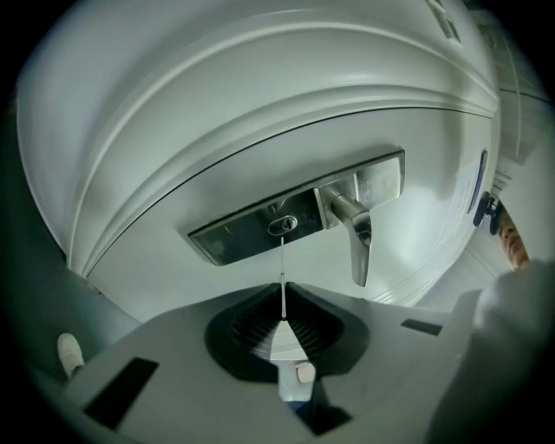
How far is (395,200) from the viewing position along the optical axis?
0.588 feet

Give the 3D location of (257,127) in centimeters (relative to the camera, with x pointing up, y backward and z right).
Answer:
(9.5, -11.6, -2.3)

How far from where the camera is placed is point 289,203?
0.152 m

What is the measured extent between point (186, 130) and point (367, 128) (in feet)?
0.656

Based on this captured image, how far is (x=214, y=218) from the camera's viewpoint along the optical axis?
164 mm

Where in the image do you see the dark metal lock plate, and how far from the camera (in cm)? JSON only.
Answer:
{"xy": [234, 238], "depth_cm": 16.9}

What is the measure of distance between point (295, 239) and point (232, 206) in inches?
3.68

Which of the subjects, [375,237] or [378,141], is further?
[375,237]

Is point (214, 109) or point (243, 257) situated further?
point (243, 257)

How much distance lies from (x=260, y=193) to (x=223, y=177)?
0.048 m

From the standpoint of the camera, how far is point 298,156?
0.135 m

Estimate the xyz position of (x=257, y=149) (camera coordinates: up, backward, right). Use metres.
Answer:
(0.076, -0.128, -0.023)

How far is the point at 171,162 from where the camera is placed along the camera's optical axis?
11.9cm

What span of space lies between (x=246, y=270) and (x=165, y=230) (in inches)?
5.89

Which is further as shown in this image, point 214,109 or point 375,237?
point 375,237

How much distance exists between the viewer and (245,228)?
0.163 m

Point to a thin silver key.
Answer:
(284, 303)

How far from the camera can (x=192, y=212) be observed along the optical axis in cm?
15.7

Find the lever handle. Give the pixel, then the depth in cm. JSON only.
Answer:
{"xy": [357, 237], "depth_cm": 12.2}

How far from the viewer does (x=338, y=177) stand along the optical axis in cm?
14.0

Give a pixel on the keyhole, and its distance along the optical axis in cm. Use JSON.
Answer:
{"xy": [281, 225], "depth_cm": 16.5}
